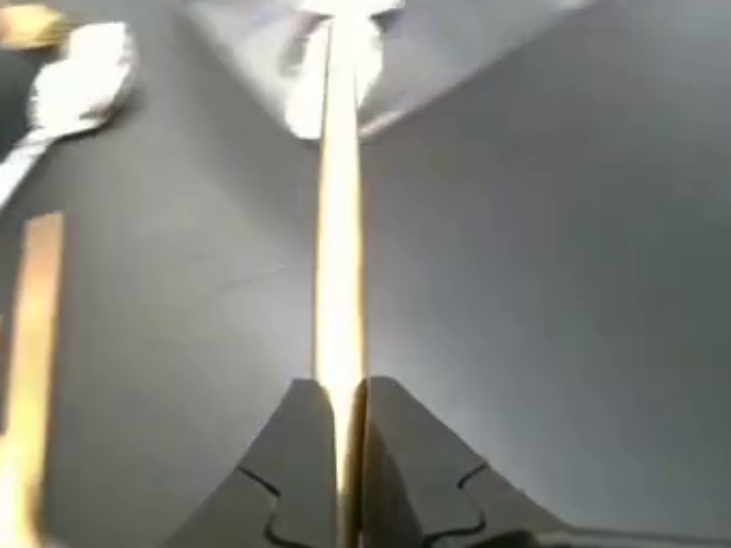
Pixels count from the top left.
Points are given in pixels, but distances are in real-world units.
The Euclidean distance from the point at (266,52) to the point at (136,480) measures 20.9 centimeters.
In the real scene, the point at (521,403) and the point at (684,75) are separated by 17.5 centimeters, point to point.
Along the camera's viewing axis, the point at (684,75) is 33.8 centimeters out.
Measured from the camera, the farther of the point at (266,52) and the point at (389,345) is the point at (266,52).
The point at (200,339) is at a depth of 27.3 centimeters.
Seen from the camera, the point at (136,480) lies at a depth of 24.7 centimeters.
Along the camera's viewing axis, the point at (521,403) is 26.7 centimeters out.
